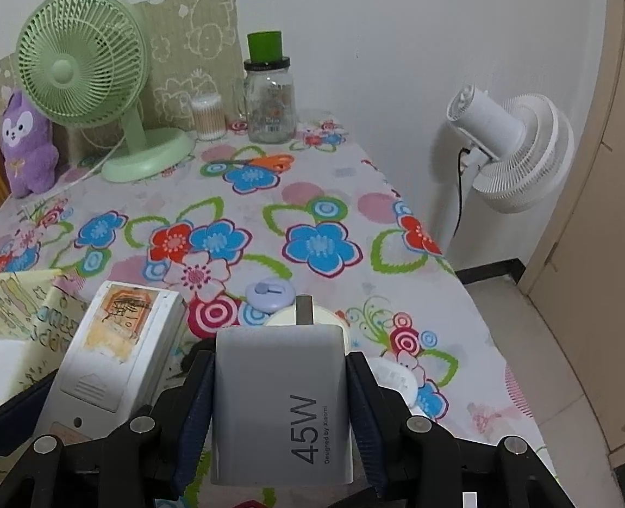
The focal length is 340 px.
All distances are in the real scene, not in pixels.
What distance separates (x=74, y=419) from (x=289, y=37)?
66.3cm

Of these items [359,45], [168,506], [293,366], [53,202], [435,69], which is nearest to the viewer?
[293,366]

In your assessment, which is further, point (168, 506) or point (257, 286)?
point (257, 286)

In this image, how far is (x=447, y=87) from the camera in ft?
2.240

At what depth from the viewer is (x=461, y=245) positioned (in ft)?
3.668

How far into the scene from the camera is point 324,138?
0.553 metres

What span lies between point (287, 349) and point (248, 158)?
0.442 meters

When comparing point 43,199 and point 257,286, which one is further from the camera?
point 43,199

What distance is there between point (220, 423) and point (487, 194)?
70.6 centimetres

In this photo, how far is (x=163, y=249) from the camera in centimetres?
35.2

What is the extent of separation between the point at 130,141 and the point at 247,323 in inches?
16.21

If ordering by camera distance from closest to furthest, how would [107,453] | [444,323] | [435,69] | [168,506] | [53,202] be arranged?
[107,453] → [168,506] → [444,323] → [53,202] → [435,69]

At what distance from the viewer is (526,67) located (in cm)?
66.1

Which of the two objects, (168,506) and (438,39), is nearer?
(168,506)

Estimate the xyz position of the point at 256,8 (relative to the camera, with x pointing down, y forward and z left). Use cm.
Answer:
(-45.7, 49.1, 9.0)

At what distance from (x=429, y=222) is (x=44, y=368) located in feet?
3.216

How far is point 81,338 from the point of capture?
118 millimetres

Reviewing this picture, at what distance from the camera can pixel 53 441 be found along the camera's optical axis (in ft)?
0.184

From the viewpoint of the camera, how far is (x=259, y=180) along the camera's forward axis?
45.1 cm

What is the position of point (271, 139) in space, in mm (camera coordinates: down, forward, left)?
(-190, 530, 65)

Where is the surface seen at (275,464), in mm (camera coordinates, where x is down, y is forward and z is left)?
(65, 89, 10)

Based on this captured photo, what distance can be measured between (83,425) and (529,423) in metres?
0.299

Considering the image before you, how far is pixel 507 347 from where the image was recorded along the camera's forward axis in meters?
1.070
